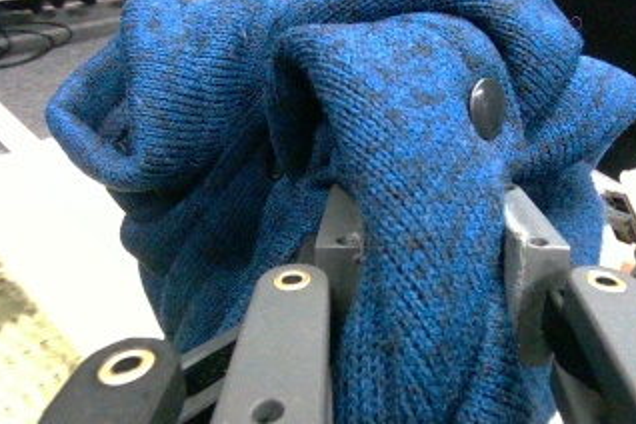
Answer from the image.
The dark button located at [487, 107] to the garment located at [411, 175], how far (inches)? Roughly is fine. 1
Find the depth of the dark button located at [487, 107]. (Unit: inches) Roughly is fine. 3
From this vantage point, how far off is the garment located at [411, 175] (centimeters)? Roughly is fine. 7
